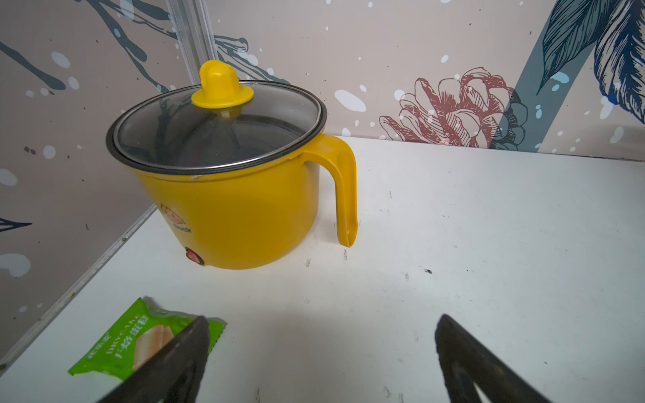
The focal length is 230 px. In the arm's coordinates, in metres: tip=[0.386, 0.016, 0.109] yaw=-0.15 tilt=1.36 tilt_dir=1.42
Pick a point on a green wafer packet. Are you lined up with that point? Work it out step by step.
Green wafer packet: pixel (146, 326)
Spot straight below the gripper: (318, 392)
Error right in the picture ≈ -0.133 m
Error up in the picture ≈ 0.034 m
Picture right, in the arm's axes = (cos(yaw), sin(yaw)) = (cos(-0.15), sin(-0.15)) = (0.989, -0.149)
Picture up, in the arm's axes = (-sin(yaw), cos(yaw)) = (0.149, 0.989)
Move = error right · picture right + error up · picture up = -0.133 · (0.989, -0.149) + 0.034 · (0.149, 0.989) = (-0.126, 0.053) m
Target = tip + move = (0.386, 0.016) + (-0.126, 0.053) = (0.260, 0.069) m
Length of the move = √((-0.126)² + 0.053²) = 0.137 m
Lined up (within 0.02 m)? 0.137 ≥ 0.02, so no
